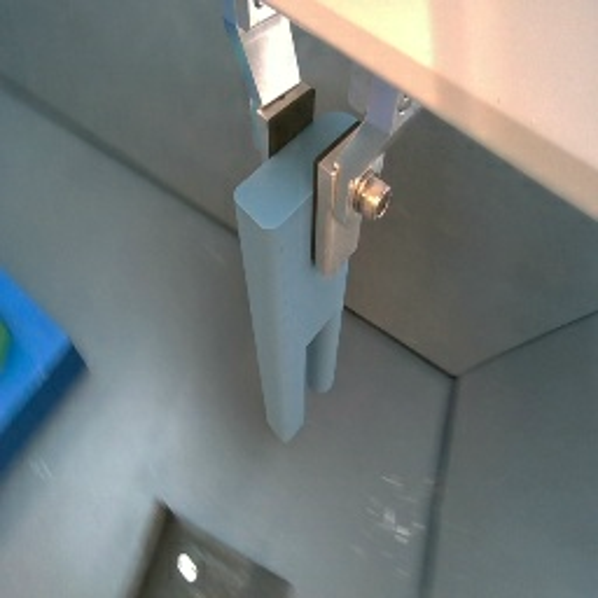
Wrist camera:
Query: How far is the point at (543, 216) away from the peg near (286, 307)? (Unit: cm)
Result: 30.6 centimetres
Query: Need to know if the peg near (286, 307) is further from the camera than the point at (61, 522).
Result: nope
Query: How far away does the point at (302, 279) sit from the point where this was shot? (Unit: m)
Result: 0.158 metres
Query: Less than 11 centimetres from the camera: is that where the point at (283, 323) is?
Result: nope
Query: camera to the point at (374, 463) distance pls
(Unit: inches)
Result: 13.8 inches
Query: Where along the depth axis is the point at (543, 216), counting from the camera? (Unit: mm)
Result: 340 millimetres
